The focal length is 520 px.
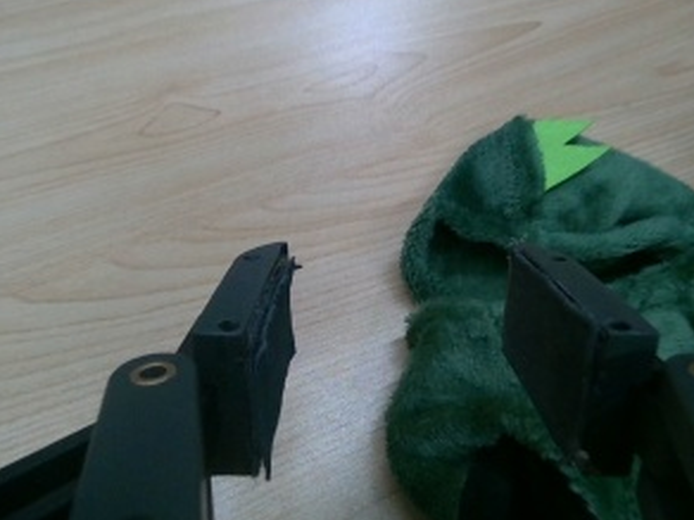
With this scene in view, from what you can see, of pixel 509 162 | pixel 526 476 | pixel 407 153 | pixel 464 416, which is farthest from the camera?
pixel 407 153

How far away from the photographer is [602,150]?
18.1 centimetres

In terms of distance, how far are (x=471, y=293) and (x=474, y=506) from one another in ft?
0.218

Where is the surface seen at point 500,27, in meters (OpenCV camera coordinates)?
(0.076, -0.116, 0.255)

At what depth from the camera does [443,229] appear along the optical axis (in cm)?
17.3

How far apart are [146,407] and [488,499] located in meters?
0.083

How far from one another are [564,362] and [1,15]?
261mm

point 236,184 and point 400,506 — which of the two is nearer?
point 400,506

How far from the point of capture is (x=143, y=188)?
7.21 inches

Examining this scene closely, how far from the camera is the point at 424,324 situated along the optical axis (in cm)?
14.9

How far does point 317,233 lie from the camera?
18.2 cm

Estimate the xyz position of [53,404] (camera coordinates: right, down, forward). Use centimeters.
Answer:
(-8.2, 4.1, 14.4)

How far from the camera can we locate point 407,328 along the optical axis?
0.156m

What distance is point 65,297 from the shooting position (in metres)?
0.160

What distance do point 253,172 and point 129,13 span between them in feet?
0.352

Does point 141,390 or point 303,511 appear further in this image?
point 303,511

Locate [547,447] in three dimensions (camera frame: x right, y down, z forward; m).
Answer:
(0.038, 0.036, 0.098)

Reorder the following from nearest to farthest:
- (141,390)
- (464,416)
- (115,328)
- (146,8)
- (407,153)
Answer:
(141,390) → (464,416) → (115,328) → (407,153) → (146,8)

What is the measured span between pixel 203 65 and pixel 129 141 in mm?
50

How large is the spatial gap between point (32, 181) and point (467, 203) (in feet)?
0.498

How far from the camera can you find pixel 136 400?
63 millimetres

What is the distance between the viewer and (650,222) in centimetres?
16.9

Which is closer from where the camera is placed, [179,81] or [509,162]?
[509,162]
